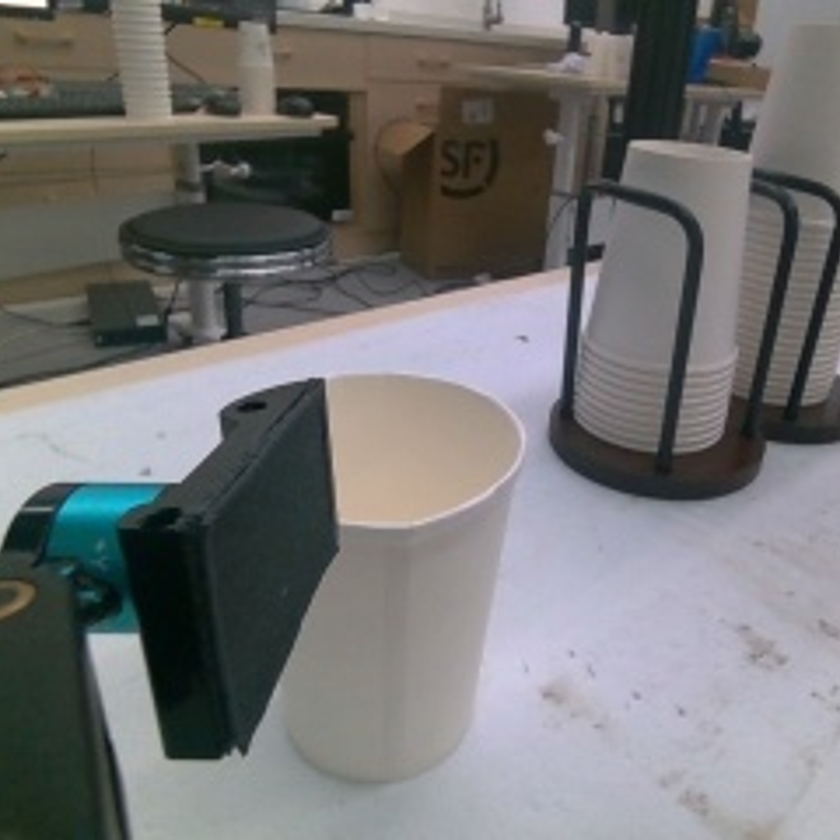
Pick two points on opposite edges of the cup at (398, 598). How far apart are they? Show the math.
Actual size ≈ 10.9 cm
Edges: (372, 782), (430, 380)
Size in pixels = √((430 - 372)² + (782 - 380)²) = 406 px
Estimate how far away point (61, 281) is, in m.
2.241
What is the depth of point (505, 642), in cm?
25.4
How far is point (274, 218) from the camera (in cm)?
125.3
